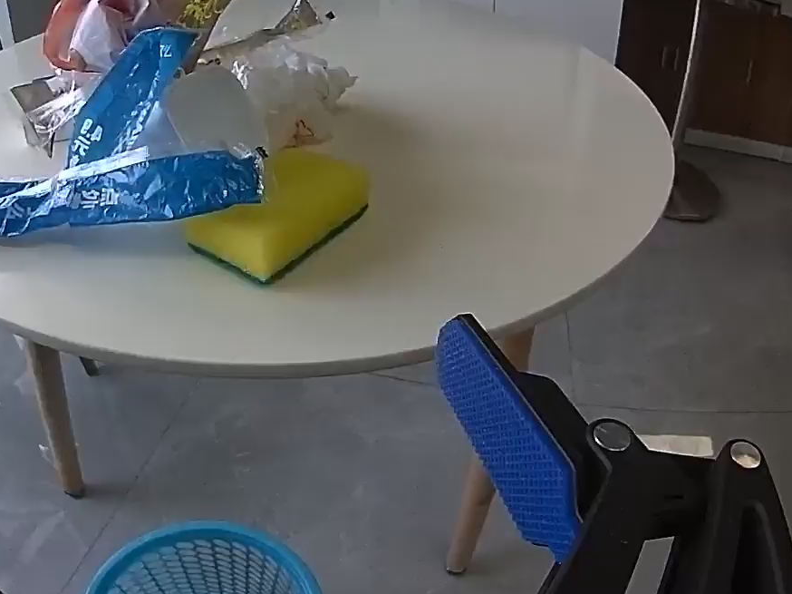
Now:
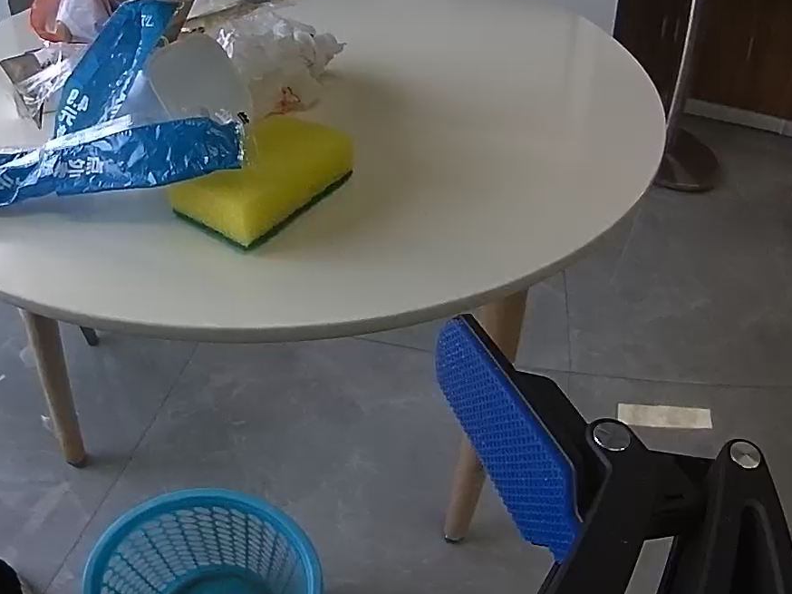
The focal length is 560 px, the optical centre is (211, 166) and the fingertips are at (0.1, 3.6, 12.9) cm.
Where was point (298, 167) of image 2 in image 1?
[316, 201]
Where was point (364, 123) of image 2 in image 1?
[378, 156]
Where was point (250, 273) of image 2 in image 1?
[267, 308]
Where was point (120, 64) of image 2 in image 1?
[136, 95]
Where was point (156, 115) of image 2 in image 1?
[173, 147]
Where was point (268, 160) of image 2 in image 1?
[286, 195]
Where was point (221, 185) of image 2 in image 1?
[240, 219]
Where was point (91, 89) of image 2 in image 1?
[105, 119]
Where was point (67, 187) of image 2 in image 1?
[81, 218]
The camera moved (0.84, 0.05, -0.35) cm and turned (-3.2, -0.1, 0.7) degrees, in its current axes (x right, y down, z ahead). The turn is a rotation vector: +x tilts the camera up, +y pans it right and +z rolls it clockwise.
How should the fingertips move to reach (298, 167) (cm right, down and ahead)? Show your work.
Same point in image 1: (316, 201)
Lens distortion: small
With the camera's turn undone = (316, 201) rotated by (3.2, 0.1, -0.7) degrees = (317, 168)
Disparity in x = 317 - 298 = 19 px
Pixels from centre = 317 - 211 = 106 px
Depth = (focal length × move right - pixels from centre × move ahead) / disparity = (560 × 0.84 - 106 × (-0.35)) / 19 = (470.4 - (-37.1)) / 19 = 507.5 / 19 = 26.7 cm
Right of the camera = (x - centre x) × depth / focal length = (298 - 211) × 26.7 / 560 = 4.1 cm
Down from the camera = (y - centre y) × depth / focal length = (167 - 166) × 26.7 / 560 = 0.0 cm
From the fingertips = (right, down, depth) - fingertips = (4.1, 0.0, 26.7) - (0.1, 3.6, 12.9) = (4.0, -3.6, 13.8) cm
Is that point where the fingertips would close? no
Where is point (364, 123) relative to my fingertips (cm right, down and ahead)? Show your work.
Same point in image 1: (378, 156)
Lens distortion: small
With the camera's turn undone = (378, 156) rotated by (3.2, 0.1, -0.7) degrees = (379, 123)
Disparity in x = 379 - 364 = 15 px
Pixels from centre = 379 - 211 = 168 px
Depth = (focal length × move right - pixels from centre × move ahead) / disparity = (560 × 0.84 - 168 × (-0.35)) / 15 = (470.4 - (-58.8)) / 15 = 529.2 / 15 = 35.3 cm
Right of the camera ≈ 9.9 cm
Down from the camera ≈ -2.8 cm
From the fingertips = (right, down, depth) - fingertips = (9.9, -2.8, 35.3) - (0.1, 3.6, 12.9) = (9.8, -6.4, 22.4) cm
Is that point where the fingertips would close? no
